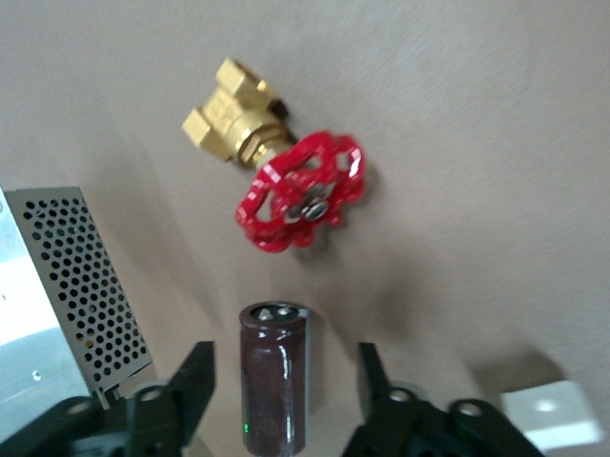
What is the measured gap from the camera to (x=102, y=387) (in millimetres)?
176

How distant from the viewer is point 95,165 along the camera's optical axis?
197 mm

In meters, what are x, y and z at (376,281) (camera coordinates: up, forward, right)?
(-0.021, 0.156, 0.029)

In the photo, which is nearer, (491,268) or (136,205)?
(491,268)

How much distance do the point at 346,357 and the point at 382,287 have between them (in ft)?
0.12

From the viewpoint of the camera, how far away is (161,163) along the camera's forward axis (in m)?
0.18

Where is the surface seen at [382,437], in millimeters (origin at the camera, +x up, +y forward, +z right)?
(-49, 88, 18)

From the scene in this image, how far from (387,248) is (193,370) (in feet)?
0.29

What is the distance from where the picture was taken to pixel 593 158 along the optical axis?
0.406 ft

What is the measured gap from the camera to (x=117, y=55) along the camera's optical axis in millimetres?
182

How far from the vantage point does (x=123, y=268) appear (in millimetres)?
202

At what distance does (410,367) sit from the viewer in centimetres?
15.6

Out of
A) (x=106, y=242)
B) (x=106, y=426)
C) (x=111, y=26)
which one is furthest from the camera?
(x=106, y=242)

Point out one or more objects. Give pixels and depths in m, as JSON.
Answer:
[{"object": "perforated metal box", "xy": [67, 287], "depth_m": 0.181}, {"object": "dark brown capacitor", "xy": [274, 376], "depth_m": 0.140}, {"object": "red-handled brass valve", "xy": [287, 175], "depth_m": 0.113}]

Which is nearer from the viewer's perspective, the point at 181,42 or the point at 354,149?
the point at 354,149

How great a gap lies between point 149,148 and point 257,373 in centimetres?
12.1

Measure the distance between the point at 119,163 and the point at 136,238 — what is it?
0.132 feet

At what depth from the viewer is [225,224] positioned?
0.577ft
